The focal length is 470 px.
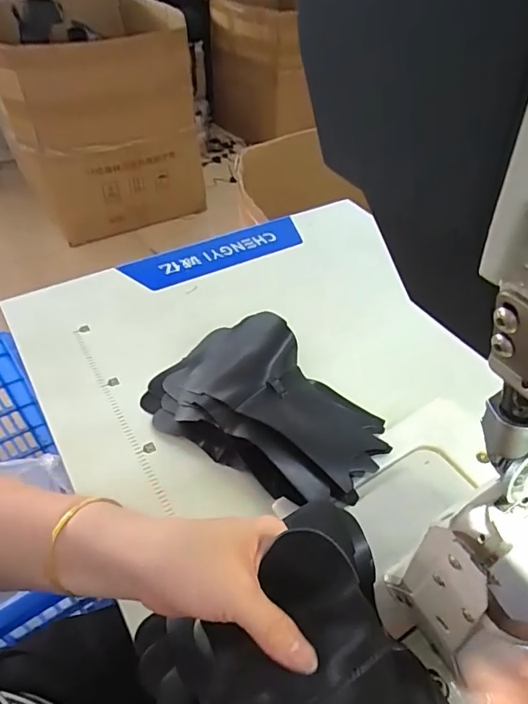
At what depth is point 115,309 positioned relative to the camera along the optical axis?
0.594m

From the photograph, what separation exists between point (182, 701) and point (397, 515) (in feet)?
0.676

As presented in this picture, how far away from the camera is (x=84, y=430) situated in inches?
18.25

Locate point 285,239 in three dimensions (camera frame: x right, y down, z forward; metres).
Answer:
(0.031, -0.157, 0.710)

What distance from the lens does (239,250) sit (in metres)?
0.697

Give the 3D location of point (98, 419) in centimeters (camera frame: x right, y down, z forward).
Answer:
(-16.6, 7.0, 47.1)

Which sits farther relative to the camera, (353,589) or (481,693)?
(353,589)

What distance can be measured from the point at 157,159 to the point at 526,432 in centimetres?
211.6

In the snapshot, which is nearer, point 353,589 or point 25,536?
point 353,589

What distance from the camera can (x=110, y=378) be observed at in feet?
1.653

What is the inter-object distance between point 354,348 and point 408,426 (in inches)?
5.32

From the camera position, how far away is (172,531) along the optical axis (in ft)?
0.811

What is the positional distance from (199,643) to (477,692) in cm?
18.5

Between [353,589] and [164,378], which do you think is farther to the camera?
[164,378]

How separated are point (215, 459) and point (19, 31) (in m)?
2.059

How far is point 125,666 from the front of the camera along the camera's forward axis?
1.300 ft

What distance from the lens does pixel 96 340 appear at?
0.553m

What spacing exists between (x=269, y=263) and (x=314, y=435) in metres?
0.317

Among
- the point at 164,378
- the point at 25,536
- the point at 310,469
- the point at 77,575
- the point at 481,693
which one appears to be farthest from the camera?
the point at 164,378

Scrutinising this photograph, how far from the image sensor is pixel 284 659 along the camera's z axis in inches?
8.94

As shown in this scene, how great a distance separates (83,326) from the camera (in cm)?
57.0

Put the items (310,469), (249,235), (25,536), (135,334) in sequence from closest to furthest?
1. (25,536)
2. (310,469)
3. (135,334)
4. (249,235)

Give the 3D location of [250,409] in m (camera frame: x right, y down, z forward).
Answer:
(-0.011, 0.051, 0.403)
